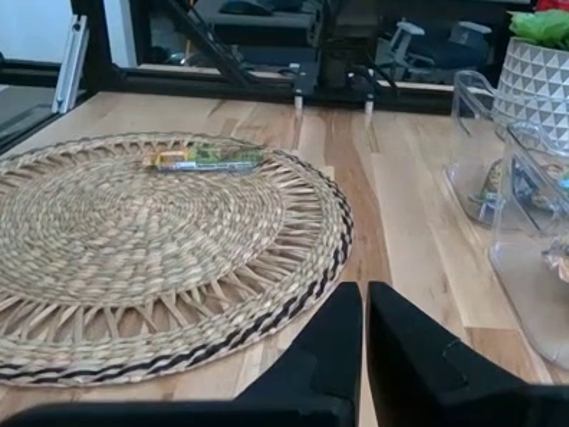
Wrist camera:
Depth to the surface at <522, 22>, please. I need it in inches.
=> That's 23.4 in.
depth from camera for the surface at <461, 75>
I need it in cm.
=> I'd estimate 49.7 cm.
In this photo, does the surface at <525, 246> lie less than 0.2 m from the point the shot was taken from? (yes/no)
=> no
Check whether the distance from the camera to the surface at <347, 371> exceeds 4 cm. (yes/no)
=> yes
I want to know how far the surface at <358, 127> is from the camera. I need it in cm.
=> Maybe 65.7 cm.
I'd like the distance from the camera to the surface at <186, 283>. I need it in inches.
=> About 13.0 in from the camera.
